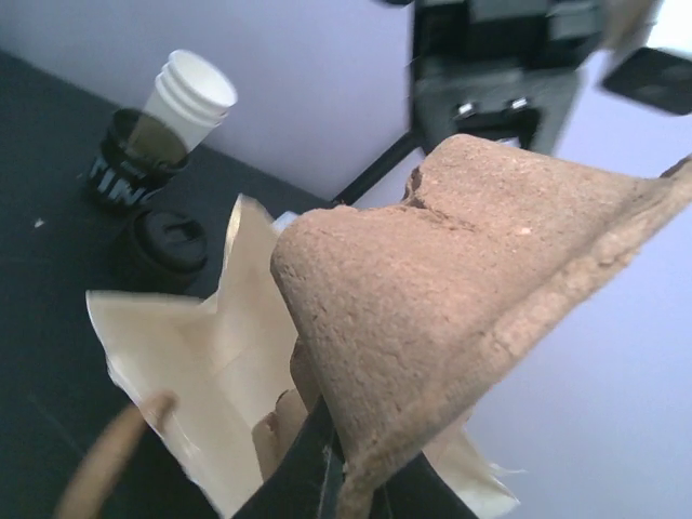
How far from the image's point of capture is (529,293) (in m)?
0.073

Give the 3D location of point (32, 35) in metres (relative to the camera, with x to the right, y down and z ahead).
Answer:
(-0.409, -0.300, 0.556)

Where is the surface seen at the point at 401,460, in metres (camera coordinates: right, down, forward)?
(0.009, 0.030, 0.063)

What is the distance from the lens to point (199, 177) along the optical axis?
634 millimetres

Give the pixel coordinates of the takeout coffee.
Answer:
[193, 91]

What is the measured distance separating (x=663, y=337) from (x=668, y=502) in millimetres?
206

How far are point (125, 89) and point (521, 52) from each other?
0.661m

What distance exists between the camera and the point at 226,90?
20.78 inches

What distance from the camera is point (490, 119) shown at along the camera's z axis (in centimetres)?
17.5

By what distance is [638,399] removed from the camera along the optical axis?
1.884 ft

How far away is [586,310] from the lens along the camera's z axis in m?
0.640

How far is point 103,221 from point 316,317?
45.4 cm

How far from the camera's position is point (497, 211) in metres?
0.090

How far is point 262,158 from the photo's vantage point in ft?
2.798

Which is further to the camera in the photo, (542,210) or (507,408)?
(507,408)

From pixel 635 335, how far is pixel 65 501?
682 millimetres

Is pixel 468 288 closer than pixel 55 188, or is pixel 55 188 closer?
pixel 468 288

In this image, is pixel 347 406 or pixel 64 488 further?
pixel 64 488
